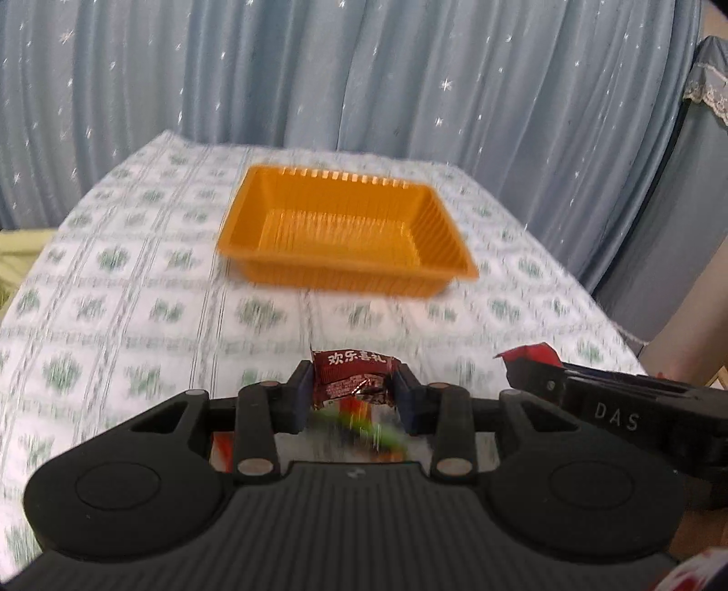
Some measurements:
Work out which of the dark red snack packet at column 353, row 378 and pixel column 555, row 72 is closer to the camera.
The dark red snack packet at column 353, row 378 is closer.
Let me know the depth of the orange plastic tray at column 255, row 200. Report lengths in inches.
Maybe 16.6 in.
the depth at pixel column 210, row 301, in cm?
33.7 cm from the camera.
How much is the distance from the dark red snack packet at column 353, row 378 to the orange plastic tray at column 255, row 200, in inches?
My estimate is 13.5 in.
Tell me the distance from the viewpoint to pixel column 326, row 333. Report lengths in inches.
Maybe 13.2 in.
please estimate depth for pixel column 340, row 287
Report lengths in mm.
That's 370 mm.
